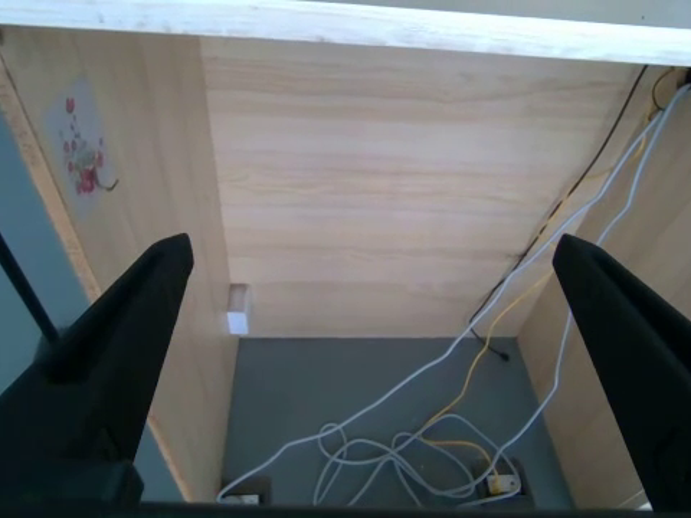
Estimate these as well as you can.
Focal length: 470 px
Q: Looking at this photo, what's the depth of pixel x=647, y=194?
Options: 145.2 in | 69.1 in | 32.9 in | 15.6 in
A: 32.9 in
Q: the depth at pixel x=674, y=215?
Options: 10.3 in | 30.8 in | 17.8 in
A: 30.8 in
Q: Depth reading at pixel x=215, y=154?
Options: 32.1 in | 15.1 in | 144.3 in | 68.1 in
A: 32.1 in
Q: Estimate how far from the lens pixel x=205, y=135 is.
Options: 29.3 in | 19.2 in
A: 29.3 in
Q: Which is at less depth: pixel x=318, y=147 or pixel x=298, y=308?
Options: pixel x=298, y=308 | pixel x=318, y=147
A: pixel x=318, y=147
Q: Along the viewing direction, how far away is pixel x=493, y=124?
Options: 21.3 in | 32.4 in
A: 32.4 in
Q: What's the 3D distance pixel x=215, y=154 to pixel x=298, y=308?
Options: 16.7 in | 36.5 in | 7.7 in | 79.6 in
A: 16.7 in
